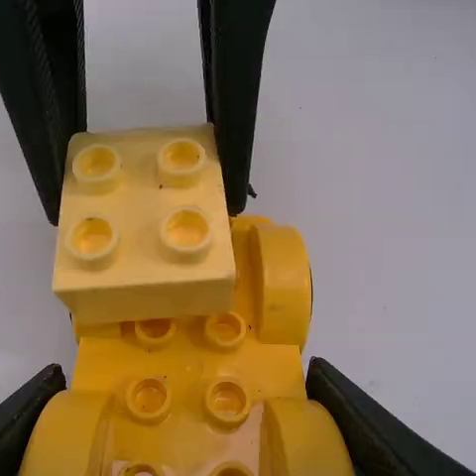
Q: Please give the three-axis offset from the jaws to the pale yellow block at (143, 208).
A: Left 0.3 inches, then up 1.8 inches, then forward 0.1 inches.
